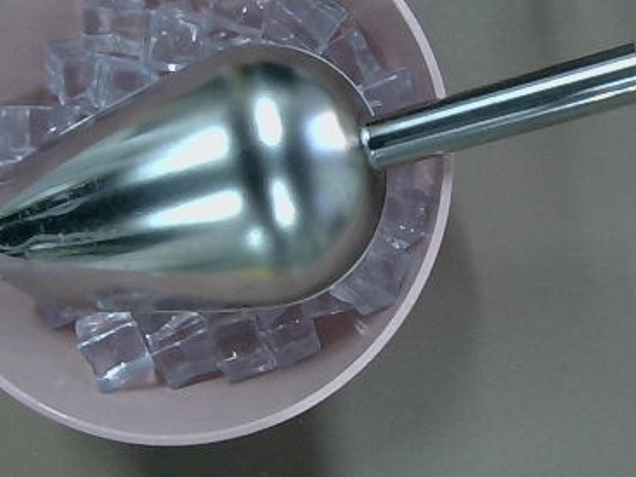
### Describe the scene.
A round pink bowl full of clear, ice-like cubes sits on a plain greyish-brown surface. A shiny metal scoop lies upside down over the cubes, with its handle reaching out past the rim to the right.

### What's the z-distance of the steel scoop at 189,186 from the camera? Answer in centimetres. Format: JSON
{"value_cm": 27.8}

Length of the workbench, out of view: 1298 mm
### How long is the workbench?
1298 mm

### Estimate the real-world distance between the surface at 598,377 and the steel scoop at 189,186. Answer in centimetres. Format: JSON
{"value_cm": 20.5}

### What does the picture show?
It shows a shiny metal scoop resting on clear cubes in a pink bowl.

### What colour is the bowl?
The bowl is pale pink.

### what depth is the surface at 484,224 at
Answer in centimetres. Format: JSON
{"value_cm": 36.8}

